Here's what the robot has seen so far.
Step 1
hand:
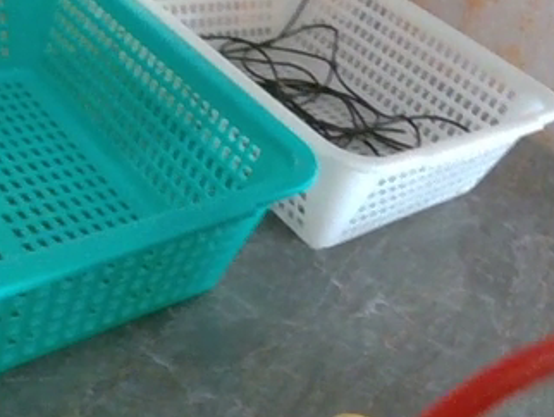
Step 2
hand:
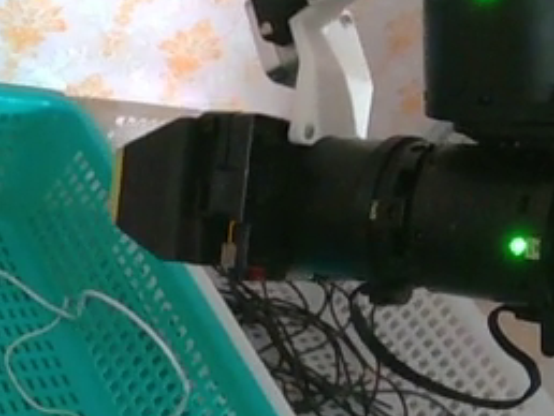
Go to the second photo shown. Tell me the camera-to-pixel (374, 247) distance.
0.315 m.
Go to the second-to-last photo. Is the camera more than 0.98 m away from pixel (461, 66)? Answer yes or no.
No
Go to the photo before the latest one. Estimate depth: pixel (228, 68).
Its depth is about 0.440 m.
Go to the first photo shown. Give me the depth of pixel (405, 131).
It's about 0.623 m away.
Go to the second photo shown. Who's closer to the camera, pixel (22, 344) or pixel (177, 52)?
Closer: pixel (22, 344)
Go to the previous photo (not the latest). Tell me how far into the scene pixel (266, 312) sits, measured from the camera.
Pixel (266, 312) sits about 0.422 m away.
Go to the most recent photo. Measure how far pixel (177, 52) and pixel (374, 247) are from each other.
About 0.398 m apart.
